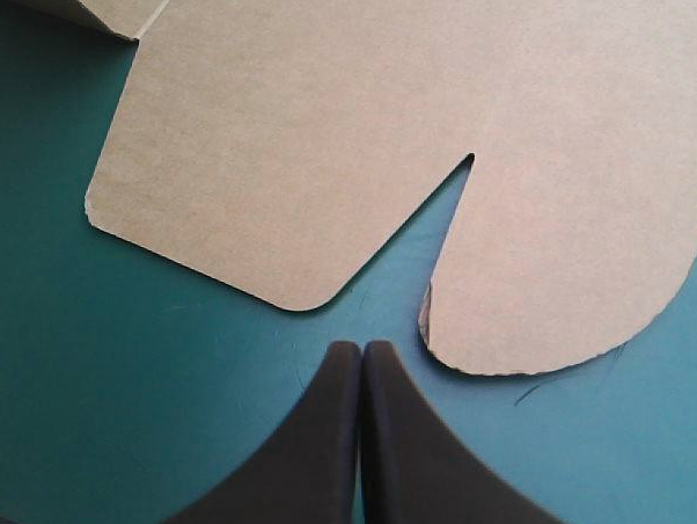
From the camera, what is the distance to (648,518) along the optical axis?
0.656 ft

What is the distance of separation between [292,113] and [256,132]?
0.061ft

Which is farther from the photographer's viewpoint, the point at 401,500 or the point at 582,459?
the point at 582,459

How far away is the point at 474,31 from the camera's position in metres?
0.262

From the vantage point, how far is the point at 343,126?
0.832 feet

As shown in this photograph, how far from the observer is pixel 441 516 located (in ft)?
0.209

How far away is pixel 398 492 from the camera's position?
7.0cm

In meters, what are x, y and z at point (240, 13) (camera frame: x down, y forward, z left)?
(-0.122, 0.276, 0.053)

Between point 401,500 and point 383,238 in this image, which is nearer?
point 401,500

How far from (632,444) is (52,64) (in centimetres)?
30.3

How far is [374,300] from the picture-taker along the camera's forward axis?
0.232 metres

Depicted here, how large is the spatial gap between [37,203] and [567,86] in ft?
0.786

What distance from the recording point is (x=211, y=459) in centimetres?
21.5

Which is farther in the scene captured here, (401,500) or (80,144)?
(80,144)

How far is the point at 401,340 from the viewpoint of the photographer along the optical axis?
0.741 ft

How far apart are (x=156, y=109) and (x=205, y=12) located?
57 millimetres

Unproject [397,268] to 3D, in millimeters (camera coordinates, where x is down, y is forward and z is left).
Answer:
(3, 236, -20)

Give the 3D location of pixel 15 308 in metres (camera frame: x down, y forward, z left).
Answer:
(0.019, 0.238, 0.136)

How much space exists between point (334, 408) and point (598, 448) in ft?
0.507

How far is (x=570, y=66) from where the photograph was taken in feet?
0.831

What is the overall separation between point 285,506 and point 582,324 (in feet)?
0.602
